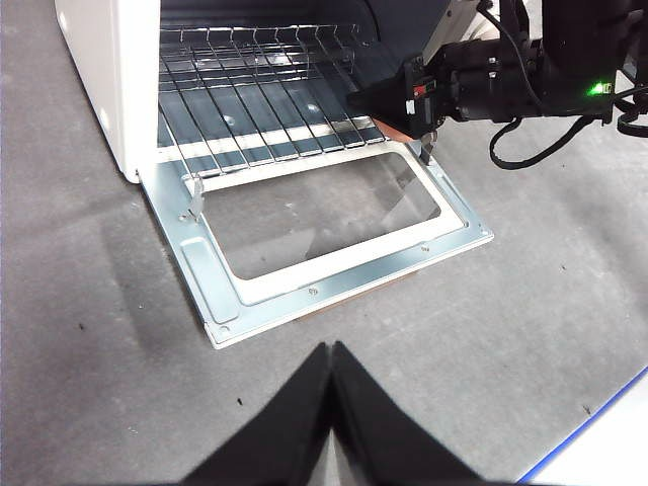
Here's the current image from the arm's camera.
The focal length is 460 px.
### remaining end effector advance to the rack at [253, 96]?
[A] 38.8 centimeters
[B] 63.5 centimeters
A

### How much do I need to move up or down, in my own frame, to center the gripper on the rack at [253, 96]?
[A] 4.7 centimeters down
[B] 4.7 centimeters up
B

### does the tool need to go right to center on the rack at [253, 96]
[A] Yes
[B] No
B

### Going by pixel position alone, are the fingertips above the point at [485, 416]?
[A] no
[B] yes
B

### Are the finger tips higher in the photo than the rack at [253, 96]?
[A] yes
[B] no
B

